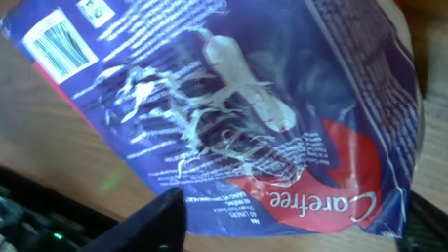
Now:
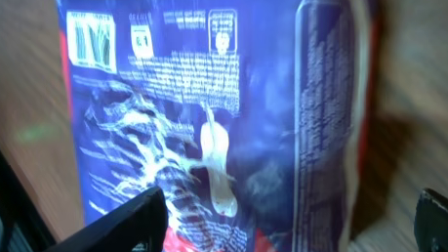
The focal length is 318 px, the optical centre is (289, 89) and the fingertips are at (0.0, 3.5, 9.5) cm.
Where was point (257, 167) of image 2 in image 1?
[280, 51]
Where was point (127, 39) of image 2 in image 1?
[80, 17]
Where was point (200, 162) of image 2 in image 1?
[228, 89]
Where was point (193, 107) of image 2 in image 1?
[184, 38]
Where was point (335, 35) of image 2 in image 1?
out of view
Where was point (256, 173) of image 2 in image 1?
[282, 59]
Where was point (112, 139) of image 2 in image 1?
[141, 127]
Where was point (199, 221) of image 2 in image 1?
[267, 151]
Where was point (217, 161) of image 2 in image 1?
[241, 75]
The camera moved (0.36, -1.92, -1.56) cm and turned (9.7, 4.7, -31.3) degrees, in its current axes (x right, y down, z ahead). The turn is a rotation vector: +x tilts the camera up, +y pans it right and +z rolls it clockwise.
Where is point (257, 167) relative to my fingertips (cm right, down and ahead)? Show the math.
In image 1: (280, 51)
Lens distortion: small
Without the rotation = (280, 51) rotated by (-9.7, -4.7, 31.3) degrees = (262, 96)
Disparity in y = 96 − 167 = -71 px
Pixels from centre = 96 − 89 = 7 px
Depth = (focal length × move down − pixels from centre × move ahead) / disparity = (318 × (-1.92) − 7 × (-1.56)) / (-71) = (-610.56 − (-10.92)) / (-71) = -599.64 / (-71) = 8.4 cm
Right of the camera = (x − centre x) × depth / focal length = (257 − 289) × 8.4 / 318 = -0.8 cm
Down from the camera = (y − centre y) × depth / focal length = (167 − 89) × 8.4 / 318 = 2.1 cm
Offset = (right, down, depth) − fingertips = (-0.8, 2.1, 8.4) − (0.0, 3.5, 9.5) = (-0.8, -1.4, -1.1) cm
Would closing now pinch that exact spot? maybe
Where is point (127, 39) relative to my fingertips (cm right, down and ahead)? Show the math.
In image 1: (80, 17)
Lens distortion: small
Without the rotation = (80, 17) rotated by (-9.7, -4.7, 31.3) degrees = (109, -37)
Disparity in y = -37 − 39 = -76 px
Pixels from centre = -37 − 89 = -126 px
Depth = (focal length × move down − pixels from centre × move ahead) / disparity = (318 × (-1.92) − (-126) × (-1.56)) / (-76) = (-610.56 − 196.56) / (-76) = -807.12 / (-76) = 10.6 cm
Right of the camera = (x − centre x) × depth / focal length = (127 − 289) × 10.6 / 318 = -5.4 cm
Down from the camera = (y − centre y) × depth / focal length = (39 − 89) × 10.6 / 318 = -1.7 cm
Offset = (right, down, depth) − fingertips = (-5.4, -1.7, 10.6) − (0.0, 3.5, 9.5) = (-5.4, -5.2, 1.1) cm
Would closing now pinch that exact spot? no
